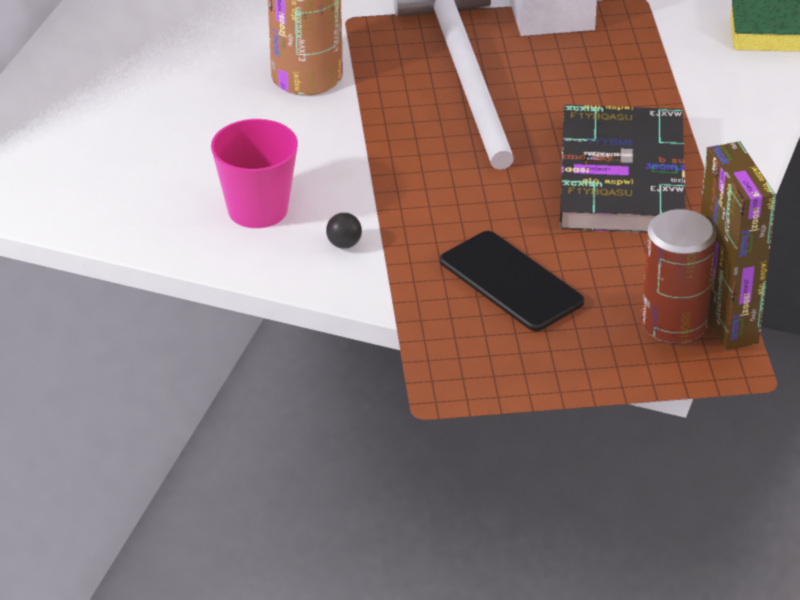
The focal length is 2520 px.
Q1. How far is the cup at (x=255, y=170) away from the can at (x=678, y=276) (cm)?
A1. 45 cm

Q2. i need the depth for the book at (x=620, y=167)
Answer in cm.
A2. 266 cm

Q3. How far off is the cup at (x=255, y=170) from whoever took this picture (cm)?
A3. 255 cm

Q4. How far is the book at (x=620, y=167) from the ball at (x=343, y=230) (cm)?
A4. 31 cm

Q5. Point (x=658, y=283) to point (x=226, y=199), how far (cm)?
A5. 47 cm

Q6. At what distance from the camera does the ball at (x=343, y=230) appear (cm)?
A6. 257 cm

